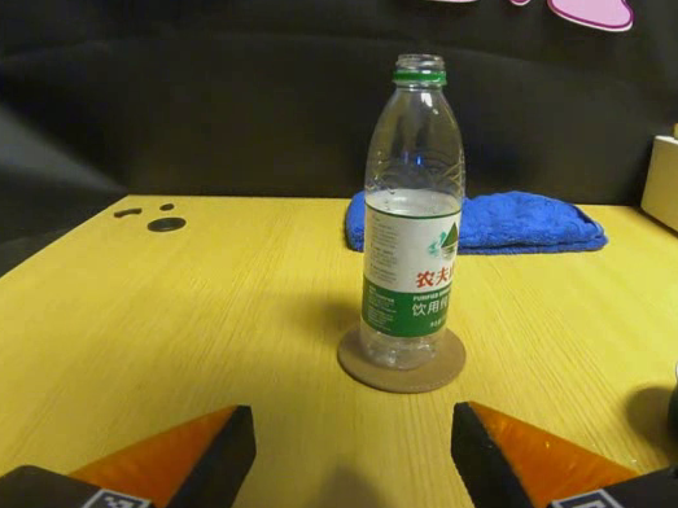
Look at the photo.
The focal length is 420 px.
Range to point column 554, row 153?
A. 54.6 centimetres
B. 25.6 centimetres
A
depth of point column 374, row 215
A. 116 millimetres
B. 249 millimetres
B
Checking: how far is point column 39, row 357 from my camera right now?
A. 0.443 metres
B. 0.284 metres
B
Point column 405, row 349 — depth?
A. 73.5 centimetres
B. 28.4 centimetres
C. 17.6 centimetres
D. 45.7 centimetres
B
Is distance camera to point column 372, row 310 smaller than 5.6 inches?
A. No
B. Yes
A
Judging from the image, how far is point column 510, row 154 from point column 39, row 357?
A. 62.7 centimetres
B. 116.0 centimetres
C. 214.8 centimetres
A
